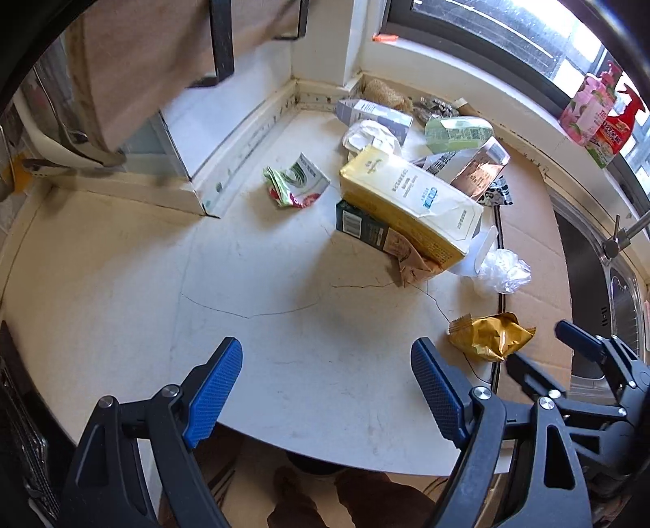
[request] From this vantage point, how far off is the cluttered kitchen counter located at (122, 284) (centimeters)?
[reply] 21.2 centimeters from the camera.
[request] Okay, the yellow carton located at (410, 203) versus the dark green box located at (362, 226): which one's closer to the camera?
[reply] the yellow carton
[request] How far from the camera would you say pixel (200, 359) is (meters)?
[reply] The camera is 0.193 meters from pixel (200, 359).
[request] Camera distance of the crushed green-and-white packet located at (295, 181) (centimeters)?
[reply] About 26.8 centimeters.
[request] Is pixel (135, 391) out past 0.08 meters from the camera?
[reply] Yes
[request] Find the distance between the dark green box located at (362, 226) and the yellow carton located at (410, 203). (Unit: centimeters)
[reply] They're about 5.7 centimeters apart.
